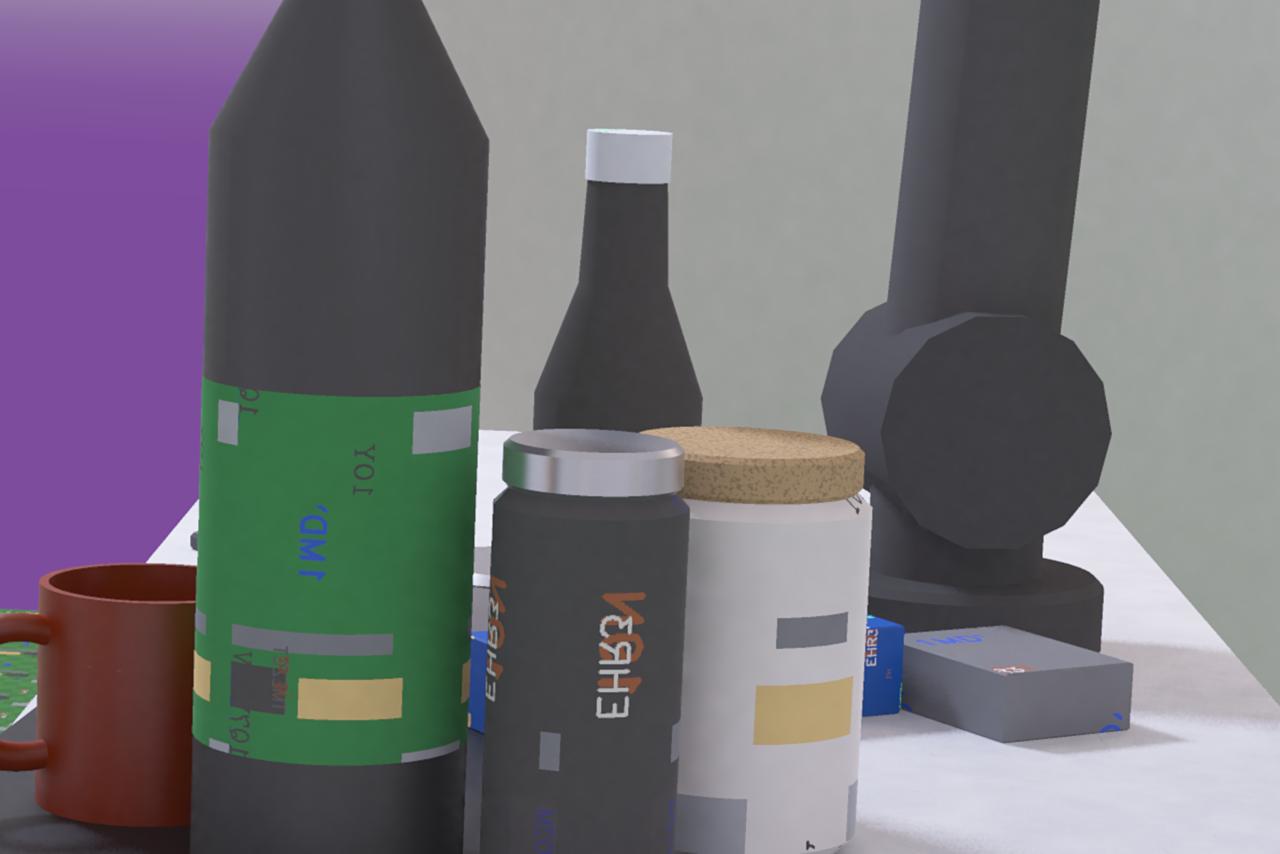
The distance from the jar at (771, 640) to pixel (246, 763) is 0.17 m.
Depth comparison of pixel (317, 808) and the box at (1014, 684): the farther is the box at (1014, 684).
The straight-line distance between pixel (587, 296) and the box at (1014, 684) is 0.25 m.
The jar at (771, 640) appears at a camera distance of 1.11 m.
